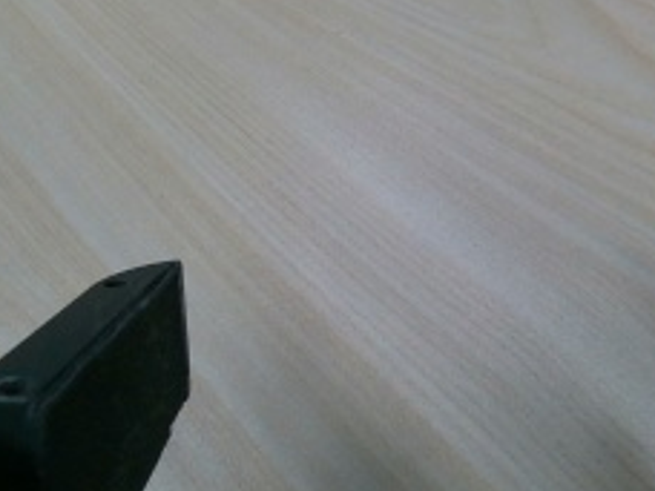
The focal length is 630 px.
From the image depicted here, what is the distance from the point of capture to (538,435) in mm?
119

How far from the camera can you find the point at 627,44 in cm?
16.7

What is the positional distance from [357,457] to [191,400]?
0.038 meters

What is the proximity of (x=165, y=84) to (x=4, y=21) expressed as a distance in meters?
0.073

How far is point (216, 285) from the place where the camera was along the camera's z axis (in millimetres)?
150

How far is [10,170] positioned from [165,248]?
0.189ft

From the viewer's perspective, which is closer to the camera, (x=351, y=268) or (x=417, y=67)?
(x=351, y=268)

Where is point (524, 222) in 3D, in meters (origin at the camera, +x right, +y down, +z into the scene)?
(0.047, -0.005, 0.144)

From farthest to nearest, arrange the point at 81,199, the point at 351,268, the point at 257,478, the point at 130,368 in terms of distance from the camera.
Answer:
the point at 81,199
the point at 351,268
the point at 257,478
the point at 130,368

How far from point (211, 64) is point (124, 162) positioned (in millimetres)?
40

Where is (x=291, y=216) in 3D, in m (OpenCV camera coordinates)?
(-0.008, -0.007, 0.157)

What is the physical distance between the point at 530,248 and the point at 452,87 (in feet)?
0.179

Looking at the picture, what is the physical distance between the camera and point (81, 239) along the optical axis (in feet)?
0.539

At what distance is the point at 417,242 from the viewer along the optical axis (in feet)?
0.481

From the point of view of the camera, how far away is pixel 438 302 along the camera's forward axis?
0.138m

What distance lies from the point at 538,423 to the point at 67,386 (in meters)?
0.090

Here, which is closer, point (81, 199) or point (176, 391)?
point (176, 391)

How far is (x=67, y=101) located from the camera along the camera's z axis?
19.3cm

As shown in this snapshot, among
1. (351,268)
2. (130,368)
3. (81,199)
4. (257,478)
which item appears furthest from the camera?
(81,199)

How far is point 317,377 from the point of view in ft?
0.439

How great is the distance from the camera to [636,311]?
0.420 ft

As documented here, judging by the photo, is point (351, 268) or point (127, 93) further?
point (127, 93)

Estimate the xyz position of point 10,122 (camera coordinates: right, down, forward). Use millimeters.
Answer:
(-93, -36, 193)
